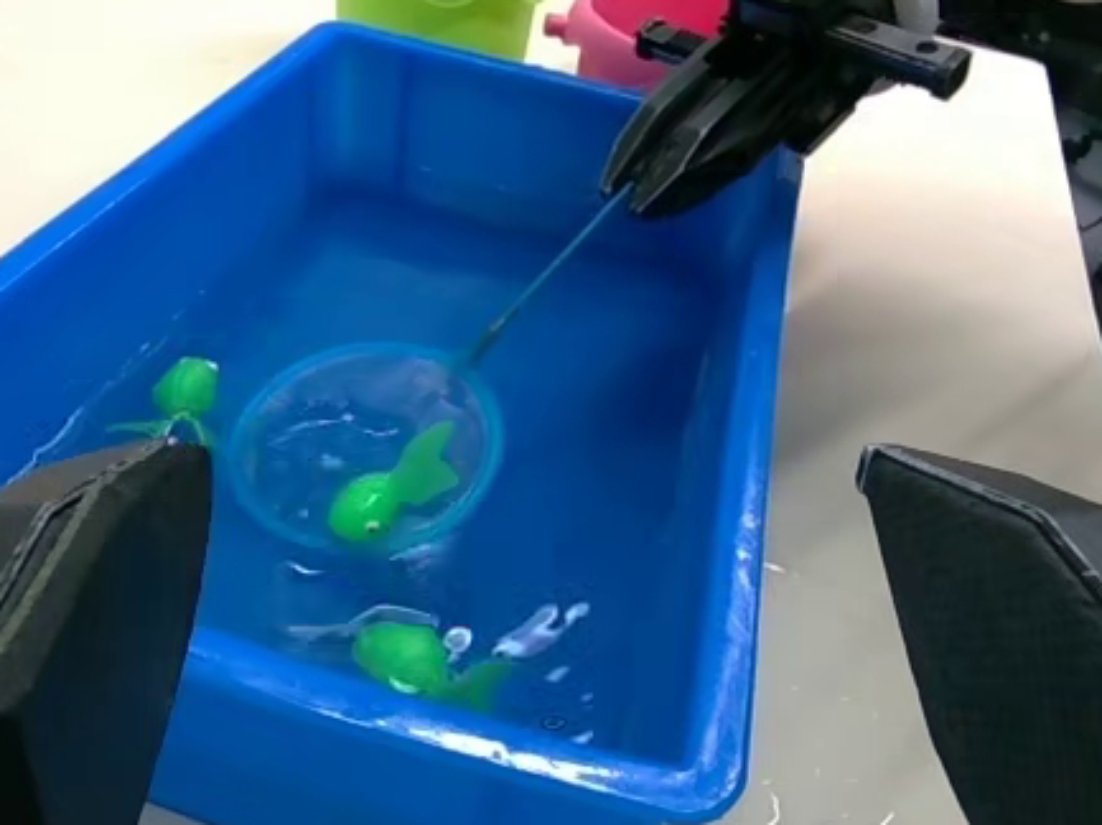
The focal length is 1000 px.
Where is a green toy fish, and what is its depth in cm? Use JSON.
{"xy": [405, 655], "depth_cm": 21.4}
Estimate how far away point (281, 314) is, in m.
0.326
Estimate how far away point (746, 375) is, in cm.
22.4
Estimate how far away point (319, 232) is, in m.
0.374
